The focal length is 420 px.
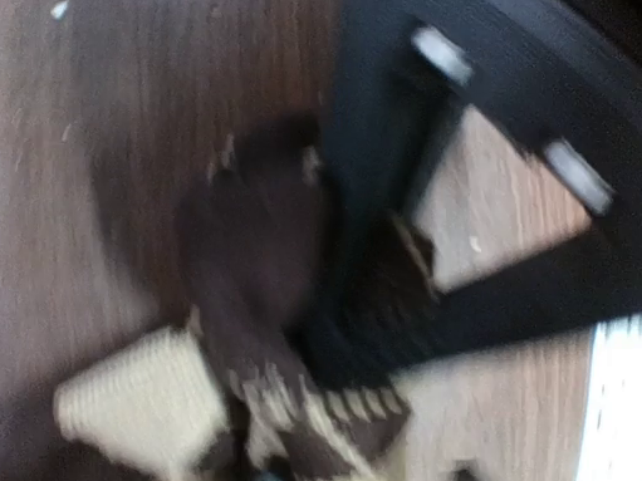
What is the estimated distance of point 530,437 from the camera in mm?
152

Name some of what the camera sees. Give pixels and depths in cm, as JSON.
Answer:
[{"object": "socks", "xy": [263, 374], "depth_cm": 8.1}]

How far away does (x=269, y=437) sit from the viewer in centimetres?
8.4

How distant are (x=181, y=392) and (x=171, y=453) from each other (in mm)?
15

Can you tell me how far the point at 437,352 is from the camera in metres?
0.062

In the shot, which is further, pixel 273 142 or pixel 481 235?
pixel 481 235

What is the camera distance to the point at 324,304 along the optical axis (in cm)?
7.3

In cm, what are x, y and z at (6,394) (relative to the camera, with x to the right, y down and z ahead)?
(-7.0, 3.2, 7.1)

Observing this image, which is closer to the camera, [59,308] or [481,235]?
[59,308]

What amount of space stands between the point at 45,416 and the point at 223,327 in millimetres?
48

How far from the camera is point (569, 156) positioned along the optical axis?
39 millimetres

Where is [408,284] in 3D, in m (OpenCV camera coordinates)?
(0.014, 0.007, 0.068)

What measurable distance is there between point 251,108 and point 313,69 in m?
0.020

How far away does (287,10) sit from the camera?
3.87 inches

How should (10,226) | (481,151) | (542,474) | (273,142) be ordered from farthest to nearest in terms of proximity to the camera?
(542,474), (481,151), (273,142), (10,226)

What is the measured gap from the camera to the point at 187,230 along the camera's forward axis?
3.34 inches

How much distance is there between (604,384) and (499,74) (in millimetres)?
216

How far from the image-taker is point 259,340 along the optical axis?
0.080m
